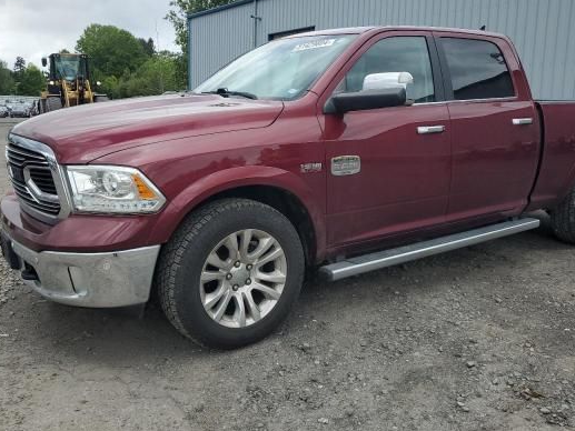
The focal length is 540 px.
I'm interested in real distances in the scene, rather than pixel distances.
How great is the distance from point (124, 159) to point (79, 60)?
88.4ft

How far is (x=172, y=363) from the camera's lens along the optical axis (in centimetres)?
295

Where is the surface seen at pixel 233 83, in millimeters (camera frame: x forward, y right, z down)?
(3953, -403, -978)

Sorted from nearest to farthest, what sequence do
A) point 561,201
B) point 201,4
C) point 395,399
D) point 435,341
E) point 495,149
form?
1. point 395,399
2. point 435,341
3. point 495,149
4. point 561,201
5. point 201,4

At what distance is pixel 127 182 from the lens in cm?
261

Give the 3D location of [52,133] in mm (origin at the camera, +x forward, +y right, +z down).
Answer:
(2824, -1221, -427)

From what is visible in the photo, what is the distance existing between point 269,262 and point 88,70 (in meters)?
27.2

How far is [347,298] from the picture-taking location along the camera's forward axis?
379 cm

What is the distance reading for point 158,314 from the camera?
356 cm

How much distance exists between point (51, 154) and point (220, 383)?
4.66ft

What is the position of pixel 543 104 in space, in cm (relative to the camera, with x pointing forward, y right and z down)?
(430, 211, -91)

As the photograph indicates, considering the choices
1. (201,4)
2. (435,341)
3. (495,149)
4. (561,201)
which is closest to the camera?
(435,341)

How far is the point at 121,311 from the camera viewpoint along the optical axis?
280cm

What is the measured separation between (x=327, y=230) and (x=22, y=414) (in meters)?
1.83

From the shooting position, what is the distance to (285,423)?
2.40m

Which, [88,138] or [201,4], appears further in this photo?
[201,4]

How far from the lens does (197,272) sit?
9.14 ft

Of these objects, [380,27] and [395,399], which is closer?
[395,399]

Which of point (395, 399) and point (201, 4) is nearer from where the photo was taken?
point (395, 399)

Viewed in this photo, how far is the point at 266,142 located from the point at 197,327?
3.46ft

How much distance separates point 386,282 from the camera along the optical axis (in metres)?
4.05

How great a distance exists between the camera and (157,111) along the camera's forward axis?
3.08 metres

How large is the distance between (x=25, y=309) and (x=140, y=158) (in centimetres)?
169
